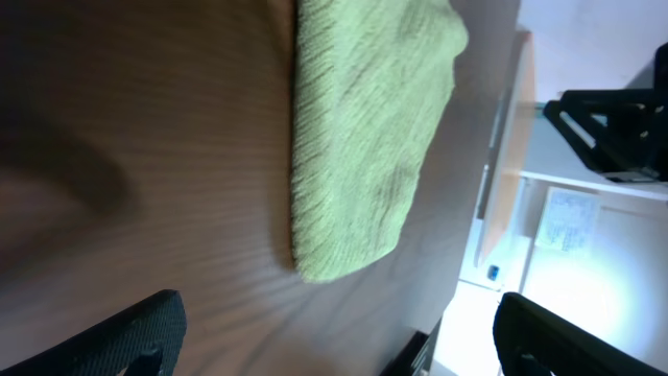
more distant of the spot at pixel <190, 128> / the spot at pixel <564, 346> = The spot at pixel <190, 128>
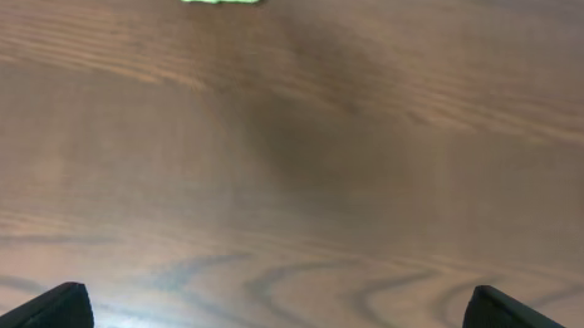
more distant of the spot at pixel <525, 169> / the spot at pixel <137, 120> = The spot at pixel <525, 169>
